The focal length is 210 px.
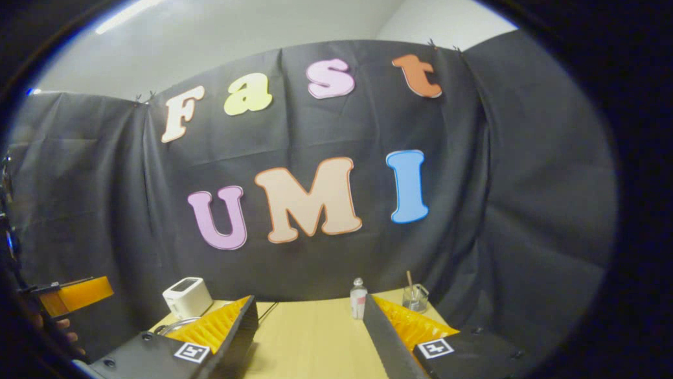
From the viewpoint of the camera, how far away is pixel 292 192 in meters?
0.771

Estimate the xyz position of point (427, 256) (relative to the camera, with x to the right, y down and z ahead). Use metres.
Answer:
(0.405, 0.311, 0.799)

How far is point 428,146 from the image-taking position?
82.5 centimetres

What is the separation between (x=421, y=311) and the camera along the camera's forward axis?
58.1cm

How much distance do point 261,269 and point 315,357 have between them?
18.88 inches

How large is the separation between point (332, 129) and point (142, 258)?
112.3 centimetres

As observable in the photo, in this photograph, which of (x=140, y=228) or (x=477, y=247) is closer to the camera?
(x=140, y=228)

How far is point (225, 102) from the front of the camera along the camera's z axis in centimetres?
75.5

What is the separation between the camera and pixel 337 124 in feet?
2.636

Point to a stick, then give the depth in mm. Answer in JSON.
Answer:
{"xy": [410, 278], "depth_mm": 670}

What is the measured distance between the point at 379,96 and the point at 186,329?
3.209ft

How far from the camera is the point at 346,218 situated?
77.8 cm

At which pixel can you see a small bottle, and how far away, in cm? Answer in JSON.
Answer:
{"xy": [357, 298], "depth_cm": 61.8}

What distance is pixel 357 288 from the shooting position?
63.5 centimetres

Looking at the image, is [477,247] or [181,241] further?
[477,247]

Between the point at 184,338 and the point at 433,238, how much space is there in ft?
2.964

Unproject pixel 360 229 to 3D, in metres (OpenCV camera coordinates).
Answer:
(0.095, 0.174, 0.790)

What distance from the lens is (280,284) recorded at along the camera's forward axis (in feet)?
2.560
